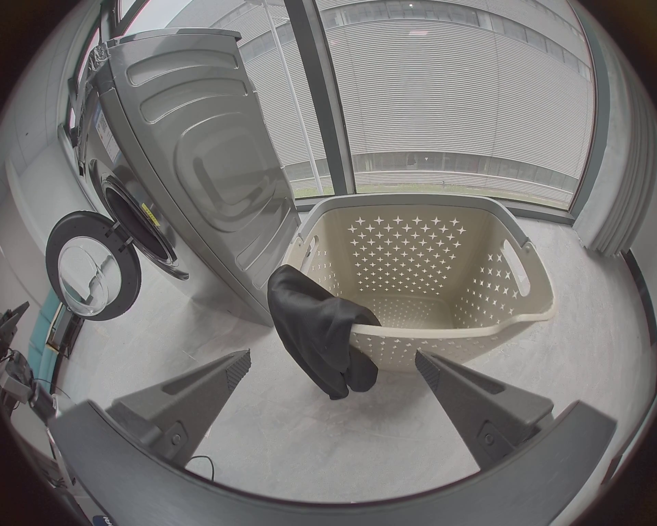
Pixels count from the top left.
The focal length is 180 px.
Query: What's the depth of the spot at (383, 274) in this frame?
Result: 485 mm.
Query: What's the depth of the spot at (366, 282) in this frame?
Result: 529 mm.
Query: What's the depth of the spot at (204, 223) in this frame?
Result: 306 mm.
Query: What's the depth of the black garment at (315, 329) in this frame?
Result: 177 mm.
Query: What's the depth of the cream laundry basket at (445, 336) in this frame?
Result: 167 mm.
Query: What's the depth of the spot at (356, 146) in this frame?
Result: 758 mm.
